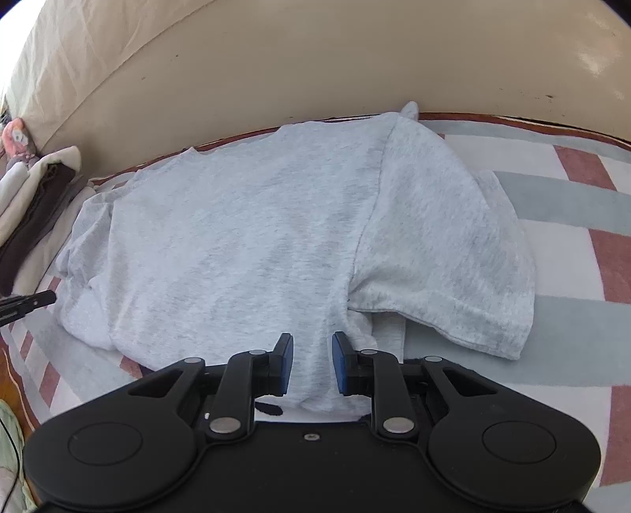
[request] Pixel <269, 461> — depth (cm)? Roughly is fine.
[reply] 5 centimetres.
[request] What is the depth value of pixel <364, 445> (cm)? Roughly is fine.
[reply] 5 centimetres.
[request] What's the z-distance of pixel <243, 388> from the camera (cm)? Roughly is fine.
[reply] 7 centimetres.
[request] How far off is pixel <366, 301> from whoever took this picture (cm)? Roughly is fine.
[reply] 17 centimetres.
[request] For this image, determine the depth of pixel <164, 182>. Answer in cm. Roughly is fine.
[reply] 44 centimetres.
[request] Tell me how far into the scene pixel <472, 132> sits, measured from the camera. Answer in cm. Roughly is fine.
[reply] 27 centimetres.
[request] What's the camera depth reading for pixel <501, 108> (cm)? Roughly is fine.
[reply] 27 centimetres.
